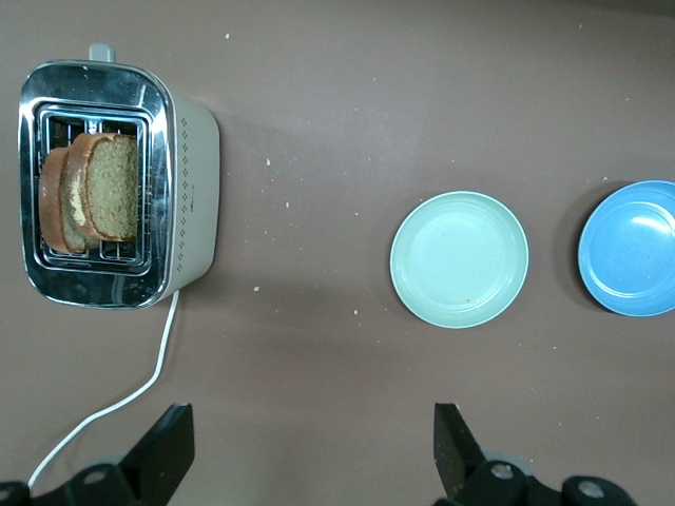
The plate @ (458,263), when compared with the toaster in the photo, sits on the right.
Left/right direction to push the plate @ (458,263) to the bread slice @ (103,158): left.
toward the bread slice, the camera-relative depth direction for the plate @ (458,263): closer
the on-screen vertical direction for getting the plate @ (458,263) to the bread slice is up
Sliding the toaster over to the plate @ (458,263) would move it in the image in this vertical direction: down.
